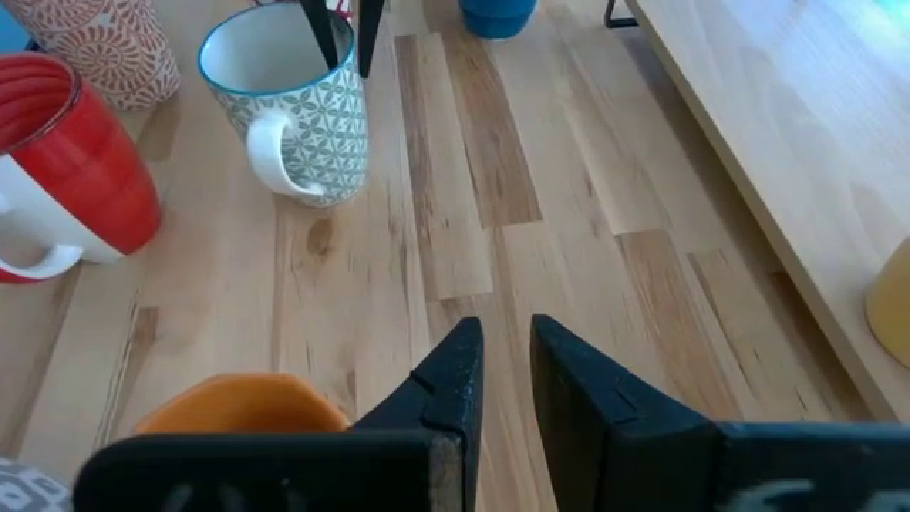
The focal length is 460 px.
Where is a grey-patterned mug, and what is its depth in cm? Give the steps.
Location: (292, 100)
Endpoints: (228, 115), (361, 95)
Span in the image = sqrt((361 - 228)^2 + (115 - 95)^2) = 134 px
Actual span ≈ 7.3 cm
Distance from the camera = focal length * actual span / span in the image = 460 * 7.3 / 134 = 25.1 cm
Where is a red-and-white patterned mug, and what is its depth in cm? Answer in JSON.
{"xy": [77, 187], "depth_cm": 24.4}
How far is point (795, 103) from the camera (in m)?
0.32
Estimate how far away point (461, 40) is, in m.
0.43
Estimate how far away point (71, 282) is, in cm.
29.5
